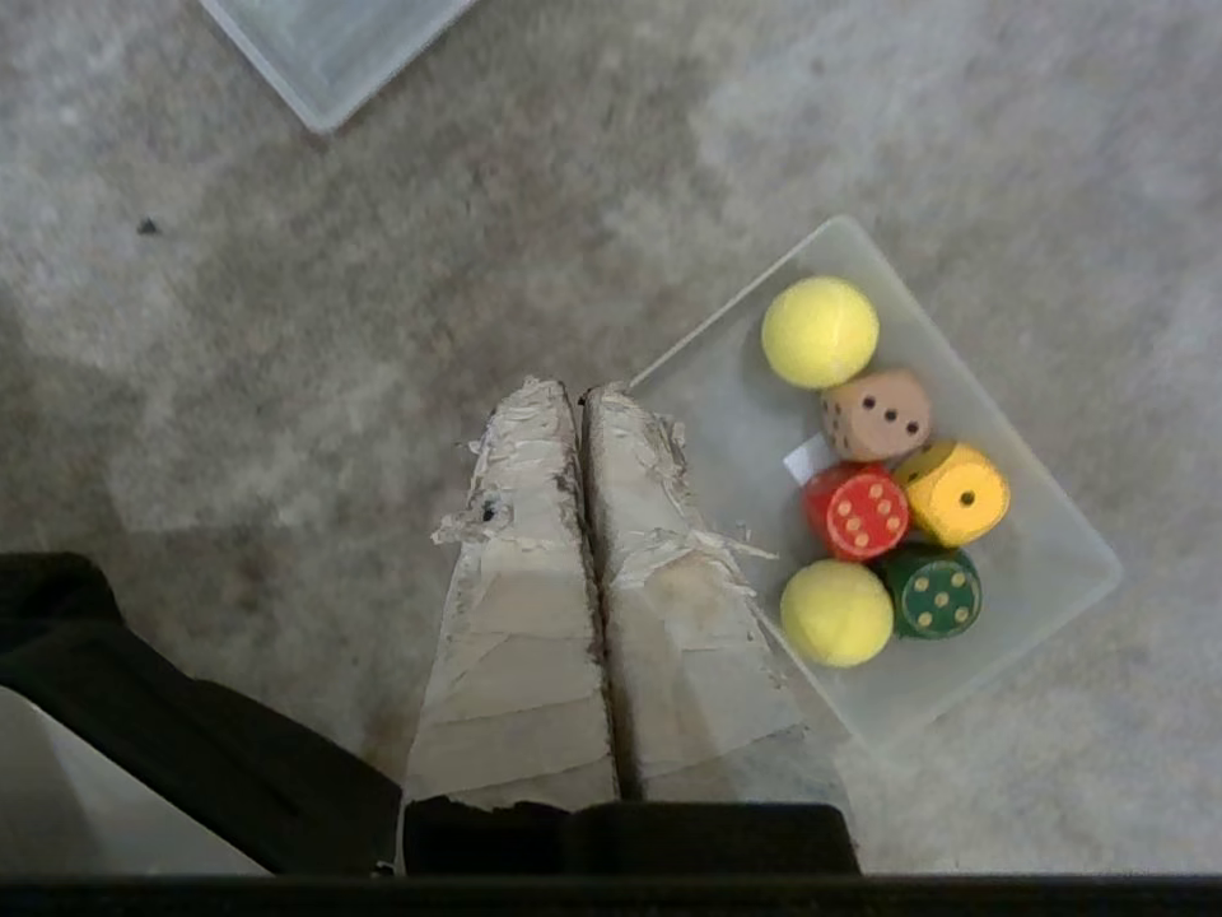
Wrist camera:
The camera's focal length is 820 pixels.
1. Where would the yellow-green tennis ball be in the camera's coordinate system (x right, y down, z forward)? Give x, y, z in meters.
0.177, -0.080, 0.460
2. Where in 3D space is the yellow die, relative to the camera? Use the camera axes x right, y down, z forward and give the answer in meters.
0.259, 0.009, 0.476
3. Roughly where is the small white label relative to the camera, in meters? Use x right, y down, z forward for the axes and give x, y, z.
0.198, -0.004, 0.535
